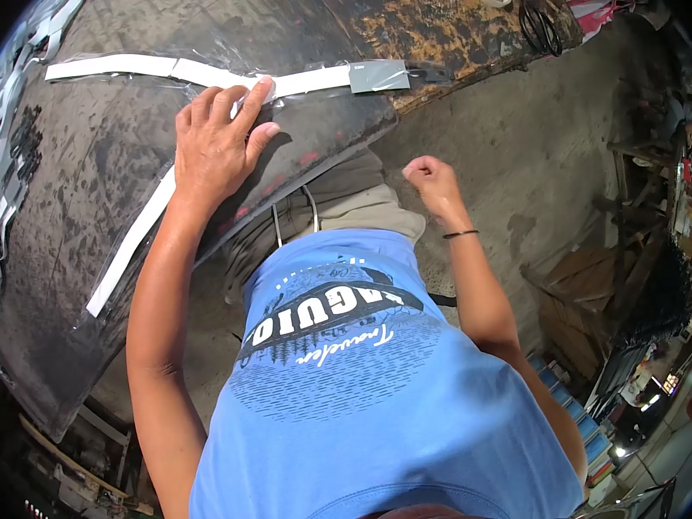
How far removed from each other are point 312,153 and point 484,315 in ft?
1.059

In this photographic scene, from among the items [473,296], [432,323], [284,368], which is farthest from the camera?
[473,296]

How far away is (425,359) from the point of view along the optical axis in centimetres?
19.1

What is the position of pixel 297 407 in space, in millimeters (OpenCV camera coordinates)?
(-36, 109, 173)

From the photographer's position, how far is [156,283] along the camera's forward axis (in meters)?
0.232

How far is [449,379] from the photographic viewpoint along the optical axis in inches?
6.91

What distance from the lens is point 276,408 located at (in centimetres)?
17.2

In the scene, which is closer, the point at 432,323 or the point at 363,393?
the point at 363,393

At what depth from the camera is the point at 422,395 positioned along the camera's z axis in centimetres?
16.9

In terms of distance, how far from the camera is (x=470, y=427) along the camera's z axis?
14.4 cm

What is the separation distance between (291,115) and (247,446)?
12.98 inches

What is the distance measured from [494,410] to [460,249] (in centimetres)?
26.6

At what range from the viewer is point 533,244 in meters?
1.454

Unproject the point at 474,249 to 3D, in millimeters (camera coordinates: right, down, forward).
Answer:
(192, -16, 366)

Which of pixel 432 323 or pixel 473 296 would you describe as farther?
pixel 473 296

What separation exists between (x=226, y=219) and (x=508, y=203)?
149.4cm

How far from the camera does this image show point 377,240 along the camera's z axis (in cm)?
42.9

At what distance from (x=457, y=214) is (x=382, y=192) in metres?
0.140

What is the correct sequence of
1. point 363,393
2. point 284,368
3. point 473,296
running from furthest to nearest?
point 473,296 → point 284,368 → point 363,393

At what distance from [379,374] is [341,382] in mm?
30

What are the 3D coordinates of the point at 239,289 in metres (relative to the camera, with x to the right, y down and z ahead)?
(-0.193, 0.054, 0.455)

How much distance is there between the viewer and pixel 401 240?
0.459 meters
